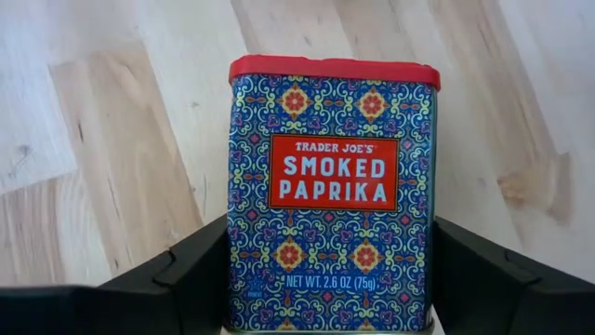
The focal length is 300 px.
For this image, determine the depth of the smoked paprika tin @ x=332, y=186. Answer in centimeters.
About 8.3 centimeters from the camera.
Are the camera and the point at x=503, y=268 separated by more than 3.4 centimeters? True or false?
true
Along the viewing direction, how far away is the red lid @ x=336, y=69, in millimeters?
Maybe 83 millimeters.
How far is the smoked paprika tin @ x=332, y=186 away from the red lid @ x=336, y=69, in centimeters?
They're about 3.2 centimeters apart.
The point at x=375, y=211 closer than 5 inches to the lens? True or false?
true
